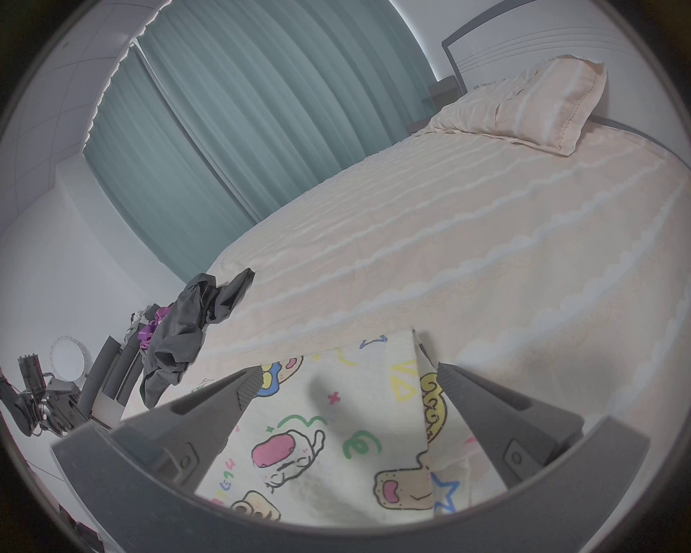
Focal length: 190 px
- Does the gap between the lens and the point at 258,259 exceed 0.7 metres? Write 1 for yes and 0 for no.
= 0
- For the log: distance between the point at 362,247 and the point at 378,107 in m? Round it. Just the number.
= 1.35
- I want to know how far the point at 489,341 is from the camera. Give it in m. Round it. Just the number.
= 0.10
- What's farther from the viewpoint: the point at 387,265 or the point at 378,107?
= point at 378,107
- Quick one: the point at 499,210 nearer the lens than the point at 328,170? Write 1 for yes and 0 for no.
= 1
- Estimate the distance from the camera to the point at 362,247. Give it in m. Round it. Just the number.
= 0.27
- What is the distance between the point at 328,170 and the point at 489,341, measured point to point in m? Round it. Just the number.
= 1.45
